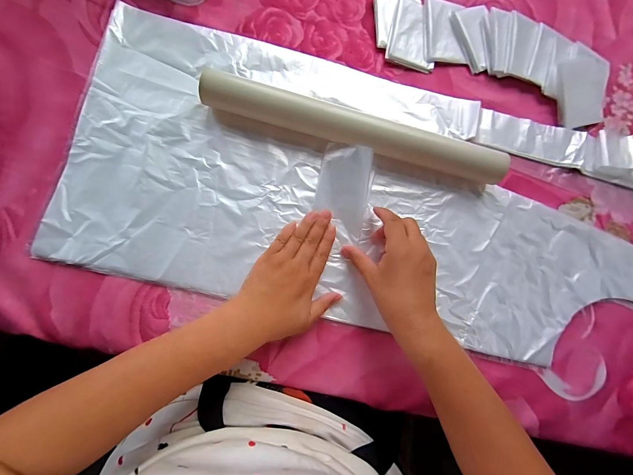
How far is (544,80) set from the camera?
1.213ft

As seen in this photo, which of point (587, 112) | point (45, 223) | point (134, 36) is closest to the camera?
point (45, 223)

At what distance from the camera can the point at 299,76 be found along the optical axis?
1.151ft

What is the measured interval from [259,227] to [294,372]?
0.169 m

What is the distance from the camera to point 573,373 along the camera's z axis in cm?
34.5

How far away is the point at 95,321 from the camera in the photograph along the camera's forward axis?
30.8 centimetres

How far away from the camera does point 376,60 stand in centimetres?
36.9

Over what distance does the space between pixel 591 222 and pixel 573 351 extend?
0.538 feet

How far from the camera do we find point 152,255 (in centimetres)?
31.6

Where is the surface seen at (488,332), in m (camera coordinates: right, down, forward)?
(0.205, 0.113, 0.339)

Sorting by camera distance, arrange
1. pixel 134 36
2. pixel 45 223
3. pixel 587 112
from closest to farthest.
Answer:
pixel 45 223 → pixel 134 36 → pixel 587 112

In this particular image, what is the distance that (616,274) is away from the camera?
357 millimetres

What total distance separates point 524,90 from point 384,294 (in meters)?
0.341

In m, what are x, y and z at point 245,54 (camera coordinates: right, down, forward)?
(-0.086, -0.221, 0.345)

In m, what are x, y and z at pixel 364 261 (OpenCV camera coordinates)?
(0.053, 0.027, 0.313)

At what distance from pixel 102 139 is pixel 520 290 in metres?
0.525

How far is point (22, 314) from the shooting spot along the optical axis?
0.298m

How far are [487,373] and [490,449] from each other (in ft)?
0.361

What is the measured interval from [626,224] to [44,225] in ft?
2.287

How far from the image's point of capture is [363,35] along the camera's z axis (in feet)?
1.218

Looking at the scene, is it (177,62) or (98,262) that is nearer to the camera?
(98,262)

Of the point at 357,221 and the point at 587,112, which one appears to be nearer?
the point at 357,221

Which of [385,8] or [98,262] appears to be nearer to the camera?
[98,262]
